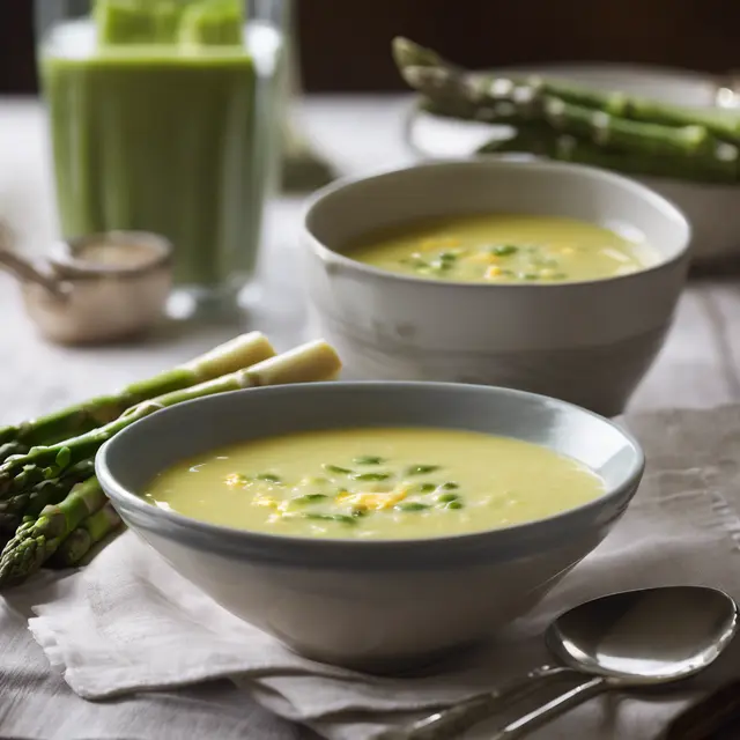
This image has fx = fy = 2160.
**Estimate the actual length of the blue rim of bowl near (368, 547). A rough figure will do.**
0.15 m

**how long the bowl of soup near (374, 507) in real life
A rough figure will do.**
0.16 m

